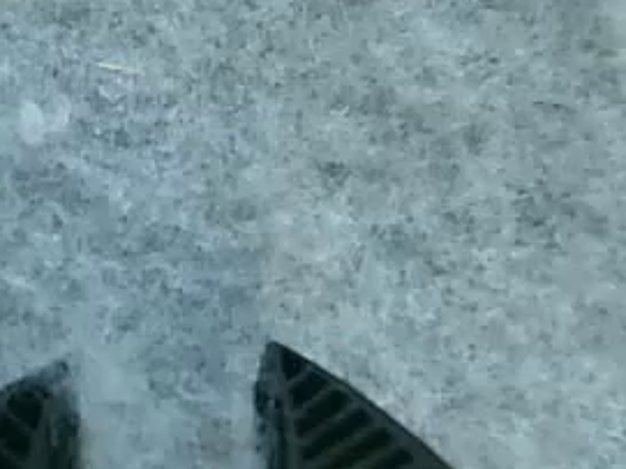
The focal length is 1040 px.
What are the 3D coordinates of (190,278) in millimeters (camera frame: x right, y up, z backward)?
(-15, -6, -130)

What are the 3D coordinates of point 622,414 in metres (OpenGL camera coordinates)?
(0.037, -0.022, -0.136)

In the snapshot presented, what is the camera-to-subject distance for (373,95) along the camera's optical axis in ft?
0.440

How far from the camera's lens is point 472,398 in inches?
5.27

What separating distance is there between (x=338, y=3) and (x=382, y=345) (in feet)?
0.142

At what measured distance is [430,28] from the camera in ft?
0.444

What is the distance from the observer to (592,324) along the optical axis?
0.136 meters

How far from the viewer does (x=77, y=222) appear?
0.423ft

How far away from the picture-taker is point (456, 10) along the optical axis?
136 mm

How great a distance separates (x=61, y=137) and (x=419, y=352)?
0.052 metres

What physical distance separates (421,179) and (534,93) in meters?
0.018

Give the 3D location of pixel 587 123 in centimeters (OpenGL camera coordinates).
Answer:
(3.4, 1.4, -13.7)

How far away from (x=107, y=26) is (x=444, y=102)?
44 millimetres

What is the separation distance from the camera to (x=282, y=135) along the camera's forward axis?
13.3 centimetres

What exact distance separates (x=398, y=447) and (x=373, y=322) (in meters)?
0.032

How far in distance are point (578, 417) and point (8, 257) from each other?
73 millimetres

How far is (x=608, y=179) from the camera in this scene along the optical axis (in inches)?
5.41

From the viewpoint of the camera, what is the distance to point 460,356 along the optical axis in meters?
0.134
